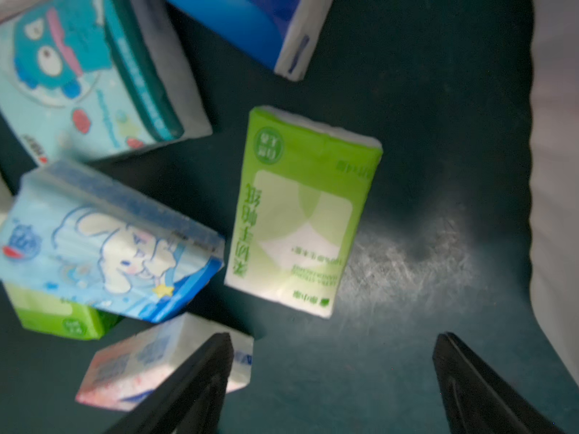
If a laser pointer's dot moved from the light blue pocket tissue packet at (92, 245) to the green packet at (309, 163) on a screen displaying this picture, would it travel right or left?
right
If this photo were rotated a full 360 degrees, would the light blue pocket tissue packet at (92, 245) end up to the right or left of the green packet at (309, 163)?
left
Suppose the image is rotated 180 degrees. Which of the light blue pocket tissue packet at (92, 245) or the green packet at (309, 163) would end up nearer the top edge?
the light blue pocket tissue packet
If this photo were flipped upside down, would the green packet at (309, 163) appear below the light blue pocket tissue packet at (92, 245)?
yes
